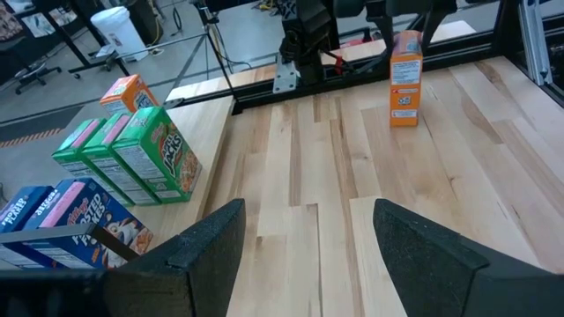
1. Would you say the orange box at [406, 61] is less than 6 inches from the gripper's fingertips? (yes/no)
No.
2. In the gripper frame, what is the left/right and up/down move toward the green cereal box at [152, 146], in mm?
The sideways and vertical offset from the gripper's axis to the green cereal box at [152, 146] is 176 millimetres to the left and 48 millimetres down.
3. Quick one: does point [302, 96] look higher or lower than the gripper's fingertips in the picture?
Point [302, 96] is higher in the picture.
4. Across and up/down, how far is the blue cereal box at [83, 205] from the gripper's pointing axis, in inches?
Aligning the claw with the blue cereal box at [83, 205] in the gripper's own frame takes 8.7 inches to the left and 3.5 inches down.
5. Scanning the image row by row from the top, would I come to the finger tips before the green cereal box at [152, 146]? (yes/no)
No.
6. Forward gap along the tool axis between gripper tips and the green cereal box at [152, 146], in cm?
Estimated 24.2 centimetres.
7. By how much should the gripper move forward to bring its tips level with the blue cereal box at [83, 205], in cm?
Still 16.3 centimetres.
